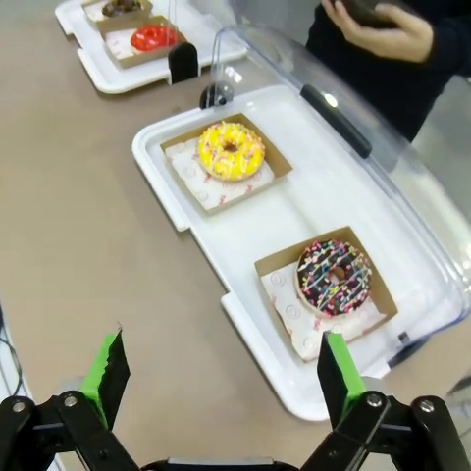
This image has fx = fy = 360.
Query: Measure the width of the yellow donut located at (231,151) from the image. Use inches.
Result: I'd estimate 3.6 inches.
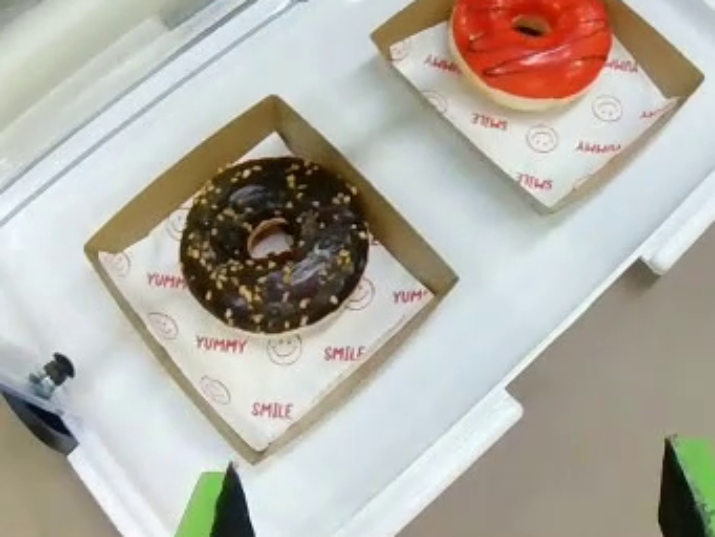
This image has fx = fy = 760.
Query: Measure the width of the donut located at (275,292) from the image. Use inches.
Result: I'd estimate 3.6 inches.
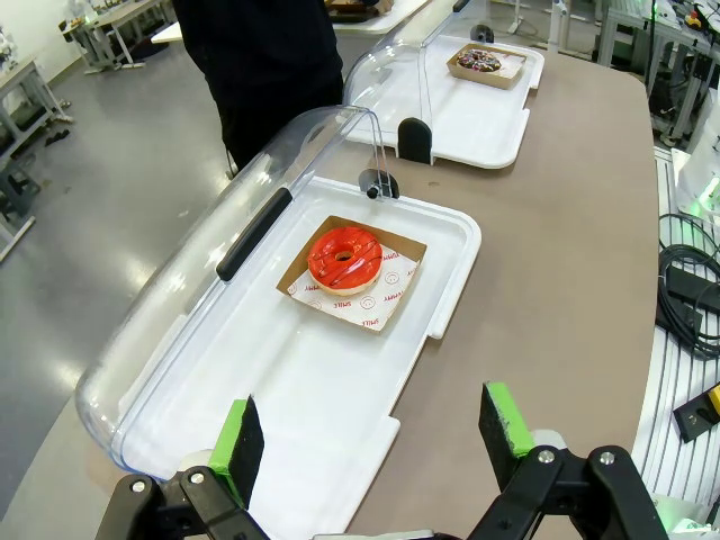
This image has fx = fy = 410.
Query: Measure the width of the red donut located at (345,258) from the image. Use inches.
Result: I'd estimate 3.4 inches.
